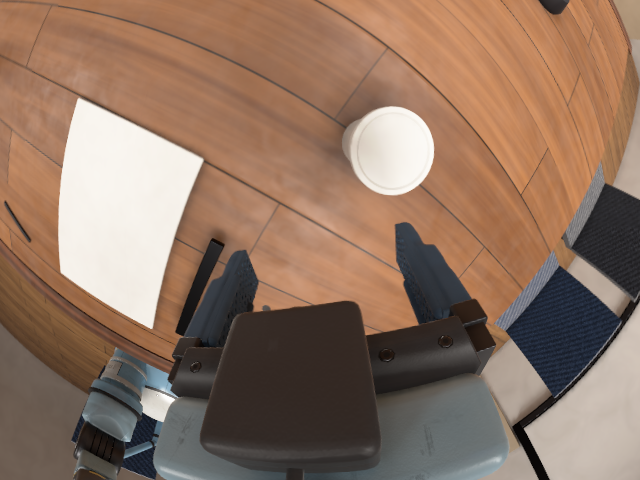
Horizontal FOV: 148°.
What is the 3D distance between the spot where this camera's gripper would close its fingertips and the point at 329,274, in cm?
20.6

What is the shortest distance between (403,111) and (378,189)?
73 mm

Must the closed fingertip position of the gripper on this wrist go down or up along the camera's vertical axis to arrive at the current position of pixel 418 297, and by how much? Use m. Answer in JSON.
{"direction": "down", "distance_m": 0.019}

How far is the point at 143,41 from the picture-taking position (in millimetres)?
180

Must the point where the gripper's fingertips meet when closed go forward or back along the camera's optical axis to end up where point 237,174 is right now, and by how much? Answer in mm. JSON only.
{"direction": "forward", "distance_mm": 123}

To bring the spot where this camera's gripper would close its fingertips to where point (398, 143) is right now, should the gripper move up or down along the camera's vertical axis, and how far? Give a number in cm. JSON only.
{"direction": "up", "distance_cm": 9.4}

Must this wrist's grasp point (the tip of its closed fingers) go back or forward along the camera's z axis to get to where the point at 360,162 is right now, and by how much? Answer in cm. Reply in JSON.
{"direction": "forward", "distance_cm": 4.4}

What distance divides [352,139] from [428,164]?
0.076 metres

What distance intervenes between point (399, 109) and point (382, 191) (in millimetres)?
75

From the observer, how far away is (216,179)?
28.0 centimetres

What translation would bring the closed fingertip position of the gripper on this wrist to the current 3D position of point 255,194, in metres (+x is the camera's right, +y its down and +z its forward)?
(-0.081, -0.066, 0.137)

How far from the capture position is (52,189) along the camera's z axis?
23.4cm

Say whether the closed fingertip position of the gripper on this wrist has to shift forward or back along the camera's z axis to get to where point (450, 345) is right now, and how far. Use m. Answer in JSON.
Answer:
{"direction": "back", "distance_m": 0.099}

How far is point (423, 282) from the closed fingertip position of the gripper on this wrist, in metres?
0.074

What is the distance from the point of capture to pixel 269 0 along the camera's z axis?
0.609 feet

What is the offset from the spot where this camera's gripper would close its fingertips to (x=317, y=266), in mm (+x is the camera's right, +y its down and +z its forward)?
(-5, 28, 193)

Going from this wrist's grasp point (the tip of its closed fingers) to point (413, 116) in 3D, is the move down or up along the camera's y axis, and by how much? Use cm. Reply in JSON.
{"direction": "up", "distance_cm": 11.6}

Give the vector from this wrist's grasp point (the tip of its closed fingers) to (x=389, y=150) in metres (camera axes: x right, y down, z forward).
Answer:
(0.059, -0.087, 0.041)

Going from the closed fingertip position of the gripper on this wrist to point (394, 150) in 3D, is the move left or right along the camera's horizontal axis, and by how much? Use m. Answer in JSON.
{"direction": "right", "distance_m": 0.063}

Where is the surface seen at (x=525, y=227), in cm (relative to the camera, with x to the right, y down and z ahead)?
(40.5, -2.5, 36.9)
